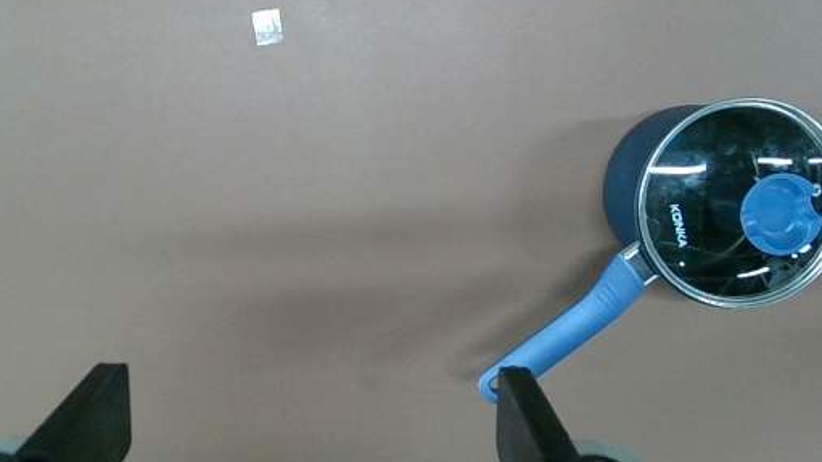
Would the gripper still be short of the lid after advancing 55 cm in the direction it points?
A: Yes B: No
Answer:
B
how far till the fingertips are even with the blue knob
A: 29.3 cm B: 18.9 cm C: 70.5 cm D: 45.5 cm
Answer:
A
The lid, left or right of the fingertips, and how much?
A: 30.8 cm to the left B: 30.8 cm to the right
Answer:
B
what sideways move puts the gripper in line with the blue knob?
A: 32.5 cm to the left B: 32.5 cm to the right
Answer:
B
